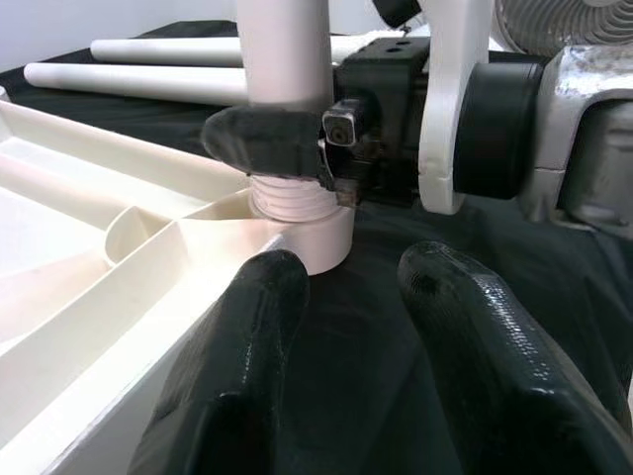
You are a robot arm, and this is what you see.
Q: what depth is the spot at pixel (x=76, y=52) at
Report lengths in cm. Roughly is fine.
A: 53 cm
Q: what depth is the spot at pixel (x=289, y=28) at
Report lengths in cm. Roughly is fine.
A: 14 cm
Q: what depth is the spot at pixel (x=440, y=259) at
Report lengths in cm. Roughly is fine.
A: 9 cm
Q: what depth is the spot at pixel (x=451, y=23) at
Report lengths in cm. Roughly is fine.
A: 11 cm
Q: what depth is the spot at pixel (x=226, y=205) at
Report lengths in cm. Roughly is fine.
A: 20 cm
